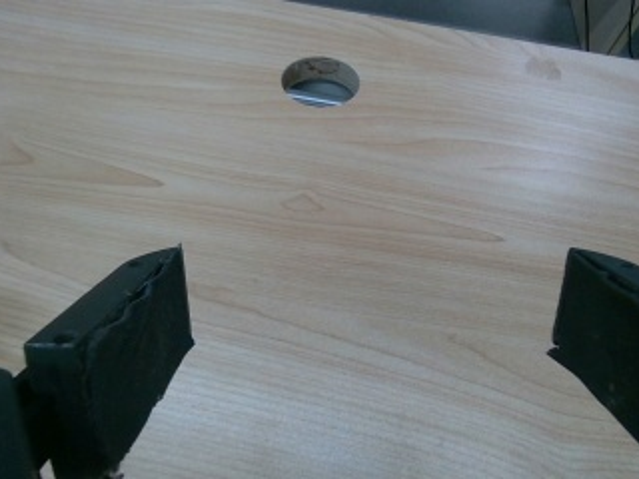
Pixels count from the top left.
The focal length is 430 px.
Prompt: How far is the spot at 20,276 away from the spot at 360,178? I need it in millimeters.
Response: 167 millimeters

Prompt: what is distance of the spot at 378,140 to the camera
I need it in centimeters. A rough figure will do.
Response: 25 centimeters

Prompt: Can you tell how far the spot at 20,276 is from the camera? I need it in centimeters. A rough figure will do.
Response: 20 centimeters

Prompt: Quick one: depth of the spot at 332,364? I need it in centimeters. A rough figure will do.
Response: 18 centimeters

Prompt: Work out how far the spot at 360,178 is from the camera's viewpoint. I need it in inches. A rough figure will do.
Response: 9 inches

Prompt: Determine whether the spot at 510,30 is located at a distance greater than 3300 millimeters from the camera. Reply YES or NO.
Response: NO

